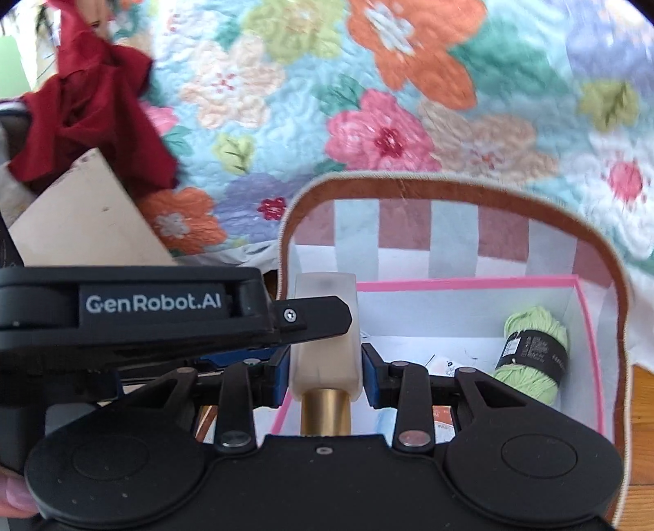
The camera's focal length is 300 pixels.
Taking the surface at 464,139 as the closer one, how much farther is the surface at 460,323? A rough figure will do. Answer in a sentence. The surface at 460,323 sits 78 mm further back.
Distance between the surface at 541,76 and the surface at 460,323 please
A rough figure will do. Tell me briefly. 288 mm or so.
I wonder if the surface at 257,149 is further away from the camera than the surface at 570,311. Yep
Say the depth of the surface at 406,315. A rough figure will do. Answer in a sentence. It's about 364 mm away.
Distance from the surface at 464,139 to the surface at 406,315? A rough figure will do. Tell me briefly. Looks like 217 mm.
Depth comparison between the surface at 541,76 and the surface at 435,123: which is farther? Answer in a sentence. The surface at 435,123 is the more distant one.
